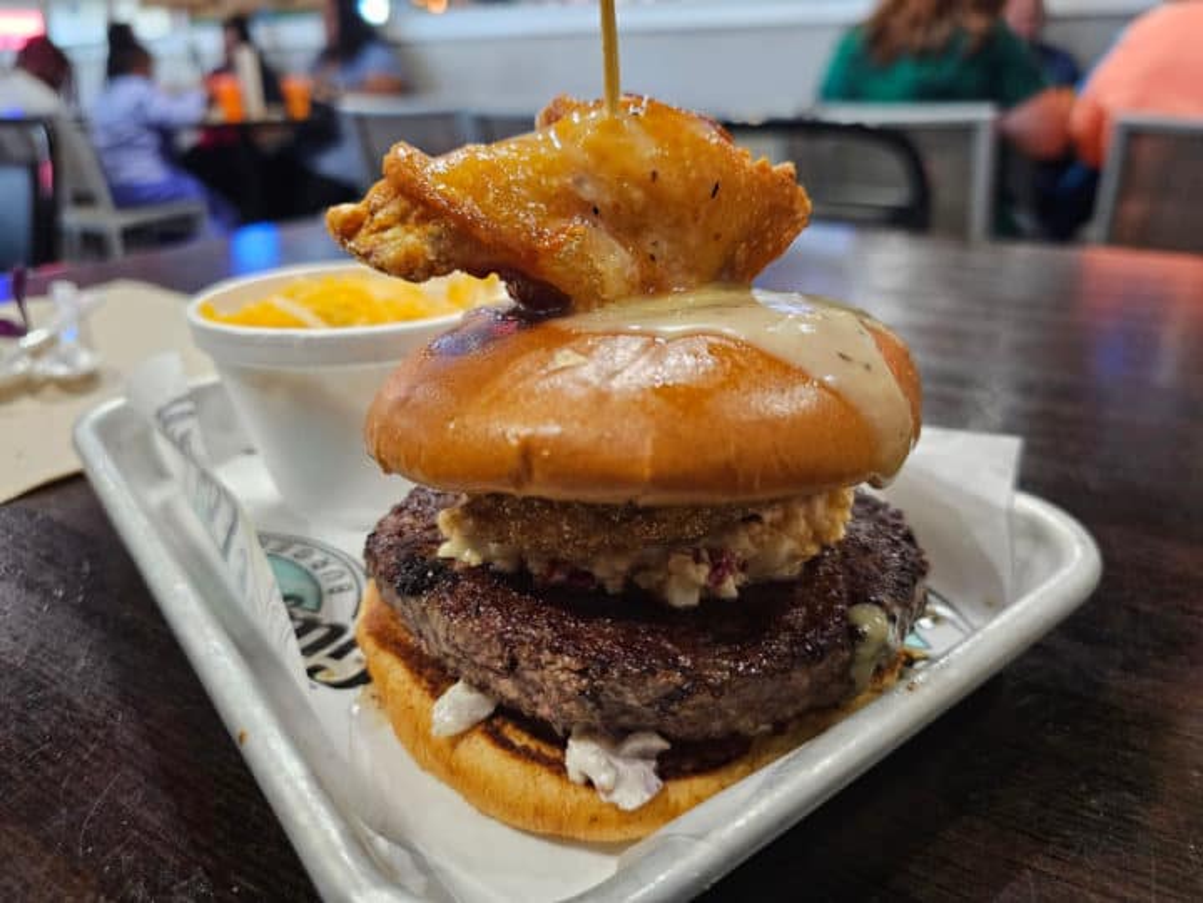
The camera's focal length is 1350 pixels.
What is the distance between the camera and the bottom bun seen at (537, 763) in centimetres? A rough figure will do.
28 centimetres
What depth does the camera see the point at (492, 601) at in centimetres? A rough figure will do.
29 centimetres
Estimate the distance between the camera and the burger. Answer in centimetres. A rough figure will do.
28 centimetres
